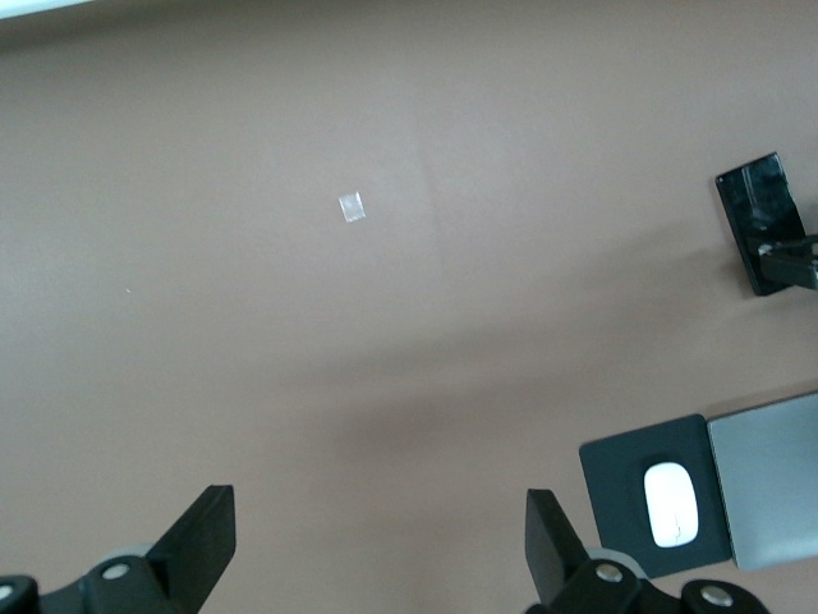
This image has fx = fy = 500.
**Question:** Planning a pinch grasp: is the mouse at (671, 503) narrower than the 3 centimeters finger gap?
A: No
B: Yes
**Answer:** A

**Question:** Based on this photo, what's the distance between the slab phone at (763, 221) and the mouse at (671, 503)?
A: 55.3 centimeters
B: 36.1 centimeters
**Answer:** B

